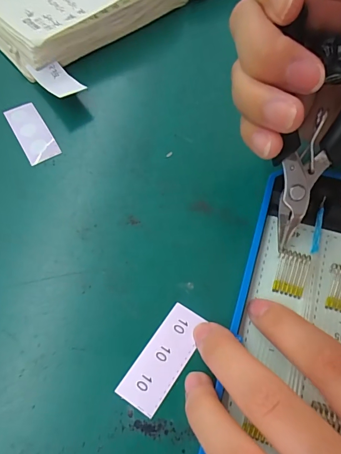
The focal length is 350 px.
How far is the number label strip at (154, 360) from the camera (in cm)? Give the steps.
Edge pixels: (195, 313), (131, 405)
True size ≈ 4.7 cm
Size in pixels = √((195 - 131)² + (405 - 313)²) = 112 px
Distance = focal length × true size / size in pixels = 350 × 4.7 / 112 = 14.7 cm
